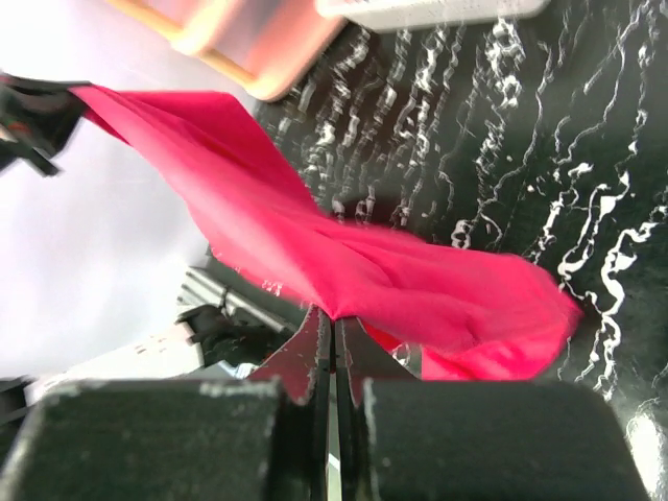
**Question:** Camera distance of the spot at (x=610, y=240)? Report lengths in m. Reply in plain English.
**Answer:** Maybe 0.41 m.

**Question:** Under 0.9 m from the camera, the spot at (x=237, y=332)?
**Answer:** yes

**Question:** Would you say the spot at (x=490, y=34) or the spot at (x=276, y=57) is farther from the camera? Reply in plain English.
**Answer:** The more distant is the spot at (x=276, y=57).

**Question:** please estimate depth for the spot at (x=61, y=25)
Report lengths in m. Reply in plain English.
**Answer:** 0.63 m, roughly.

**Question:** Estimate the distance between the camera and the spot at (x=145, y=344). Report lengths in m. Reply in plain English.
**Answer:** 0.55 m.

